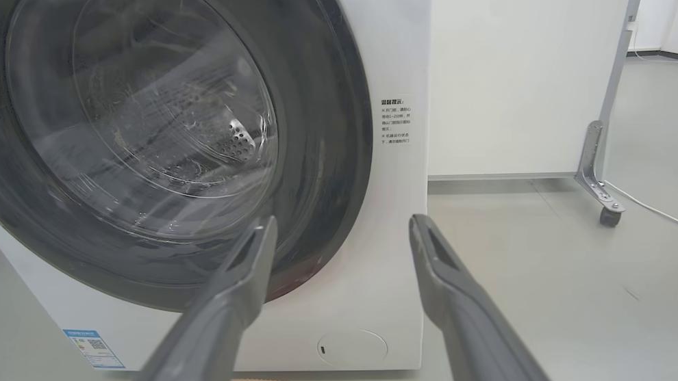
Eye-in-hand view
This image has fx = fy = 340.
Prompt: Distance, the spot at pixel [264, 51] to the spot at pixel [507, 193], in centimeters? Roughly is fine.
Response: 95 centimeters

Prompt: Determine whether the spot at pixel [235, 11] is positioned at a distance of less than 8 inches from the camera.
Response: no

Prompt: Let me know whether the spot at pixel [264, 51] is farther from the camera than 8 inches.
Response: yes

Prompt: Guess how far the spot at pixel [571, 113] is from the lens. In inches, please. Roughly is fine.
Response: 34 inches

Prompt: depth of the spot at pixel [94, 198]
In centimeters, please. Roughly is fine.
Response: 42 centimeters

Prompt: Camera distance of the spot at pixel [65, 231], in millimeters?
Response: 415 millimeters

